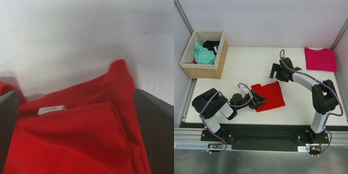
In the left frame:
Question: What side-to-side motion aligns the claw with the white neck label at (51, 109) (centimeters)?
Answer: Left by 2.4 centimeters.

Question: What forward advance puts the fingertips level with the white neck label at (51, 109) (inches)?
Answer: Approximately 0.6 inches.

